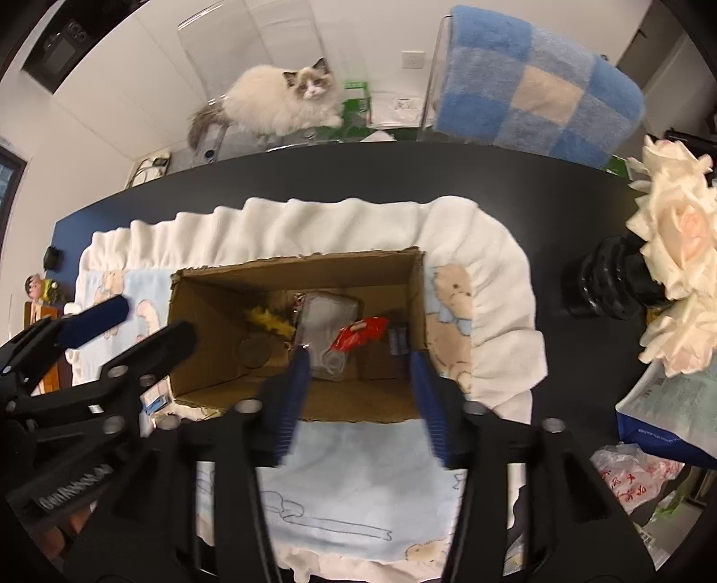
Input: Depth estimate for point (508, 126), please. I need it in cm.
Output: About 43.1 centimetres.
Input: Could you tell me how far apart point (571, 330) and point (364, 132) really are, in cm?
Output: About 108.4 centimetres.
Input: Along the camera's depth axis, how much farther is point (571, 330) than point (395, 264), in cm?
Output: About 7.6 centimetres.
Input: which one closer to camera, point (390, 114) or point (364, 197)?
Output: Point (364, 197).
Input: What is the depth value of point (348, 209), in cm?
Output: About 31.6 centimetres.
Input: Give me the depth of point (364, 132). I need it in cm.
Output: About 105.6 centimetres.
